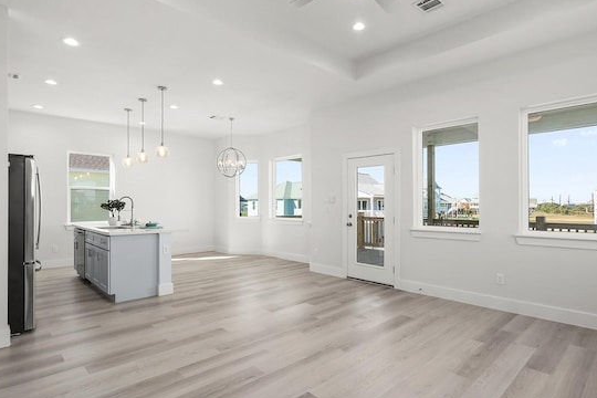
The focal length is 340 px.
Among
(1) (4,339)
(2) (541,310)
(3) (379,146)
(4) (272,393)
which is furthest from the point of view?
(3) (379,146)

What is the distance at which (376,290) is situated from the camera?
498cm

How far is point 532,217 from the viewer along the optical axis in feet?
13.0

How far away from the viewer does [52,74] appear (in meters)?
4.75

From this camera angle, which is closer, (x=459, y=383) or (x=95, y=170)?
(x=459, y=383)

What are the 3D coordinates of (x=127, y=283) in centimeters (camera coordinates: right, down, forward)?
(-223, 111, 453)

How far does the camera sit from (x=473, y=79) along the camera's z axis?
170 inches

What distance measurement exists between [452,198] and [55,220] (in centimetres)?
732

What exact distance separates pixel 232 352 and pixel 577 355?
113 inches

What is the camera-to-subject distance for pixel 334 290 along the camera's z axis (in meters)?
5.01

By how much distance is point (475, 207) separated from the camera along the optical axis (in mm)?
4414

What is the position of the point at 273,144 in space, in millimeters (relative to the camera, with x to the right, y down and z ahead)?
(-602, -1339, 8498)

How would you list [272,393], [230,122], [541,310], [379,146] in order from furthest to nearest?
1. [230,122]
2. [379,146]
3. [541,310]
4. [272,393]

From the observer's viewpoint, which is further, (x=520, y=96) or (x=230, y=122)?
(x=230, y=122)

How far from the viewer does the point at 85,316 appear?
3889mm

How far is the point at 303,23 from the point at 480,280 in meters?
3.69

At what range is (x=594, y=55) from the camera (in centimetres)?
346

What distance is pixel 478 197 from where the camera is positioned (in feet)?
14.3

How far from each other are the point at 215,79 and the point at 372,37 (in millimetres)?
2194

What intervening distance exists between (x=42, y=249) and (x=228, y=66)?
5430 millimetres

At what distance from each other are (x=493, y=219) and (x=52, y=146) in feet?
26.0

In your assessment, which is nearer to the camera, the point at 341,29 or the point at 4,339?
the point at 4,339

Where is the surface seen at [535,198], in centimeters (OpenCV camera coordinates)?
(274, 0, 393)
